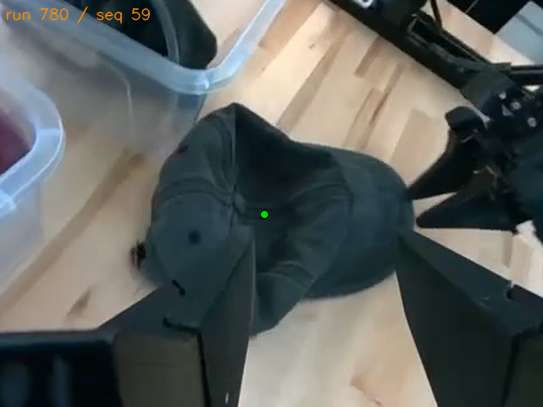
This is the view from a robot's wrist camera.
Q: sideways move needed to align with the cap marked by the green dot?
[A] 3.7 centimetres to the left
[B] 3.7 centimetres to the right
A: [A]
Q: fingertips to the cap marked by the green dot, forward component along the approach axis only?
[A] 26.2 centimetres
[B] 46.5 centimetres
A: [A]
